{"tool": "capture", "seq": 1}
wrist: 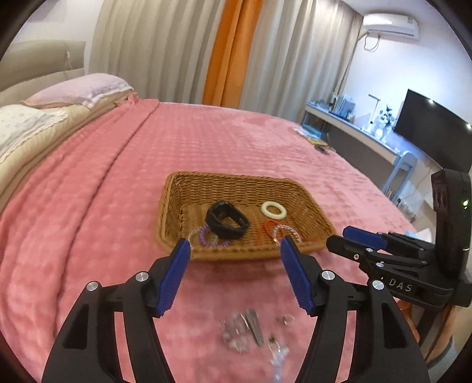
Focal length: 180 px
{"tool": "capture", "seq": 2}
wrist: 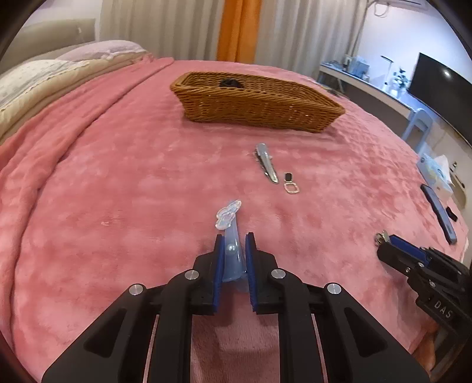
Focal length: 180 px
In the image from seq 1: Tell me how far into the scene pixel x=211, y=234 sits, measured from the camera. The depth is 271 mm.
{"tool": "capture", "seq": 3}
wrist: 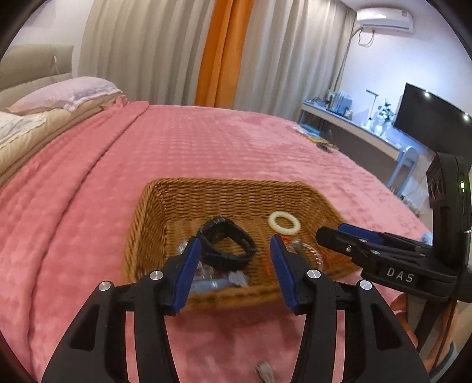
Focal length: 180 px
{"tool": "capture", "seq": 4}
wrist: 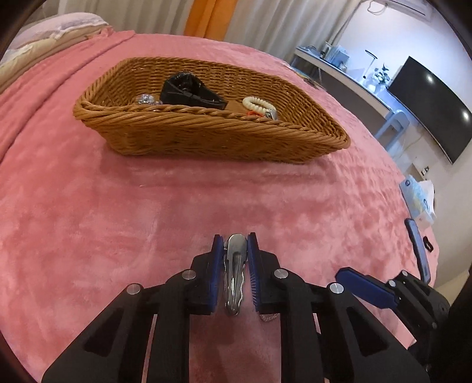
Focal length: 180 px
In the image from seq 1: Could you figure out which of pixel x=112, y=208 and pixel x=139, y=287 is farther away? That's pixel x=112, y=208.
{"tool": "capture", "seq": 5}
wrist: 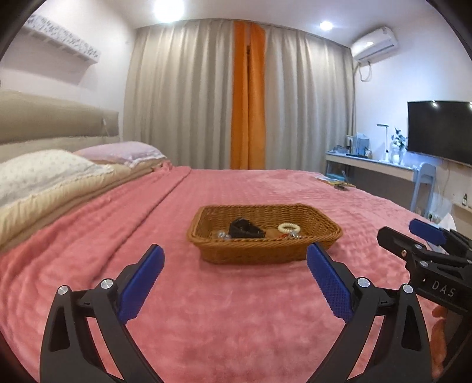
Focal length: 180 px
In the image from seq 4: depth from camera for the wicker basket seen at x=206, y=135 The wicker basket seen at x=206, y=135 sits about 139 mm away.
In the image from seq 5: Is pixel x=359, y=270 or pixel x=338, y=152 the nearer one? pixel x=359, y=270
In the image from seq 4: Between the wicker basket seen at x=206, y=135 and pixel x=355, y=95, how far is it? Roughly 1850 mm in a straight line.
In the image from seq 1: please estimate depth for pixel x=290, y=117 That's 2067 mm.
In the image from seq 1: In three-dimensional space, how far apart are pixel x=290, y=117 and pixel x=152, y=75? Approximately 1685 mm.
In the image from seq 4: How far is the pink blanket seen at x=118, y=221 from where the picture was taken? Around 109 mm.
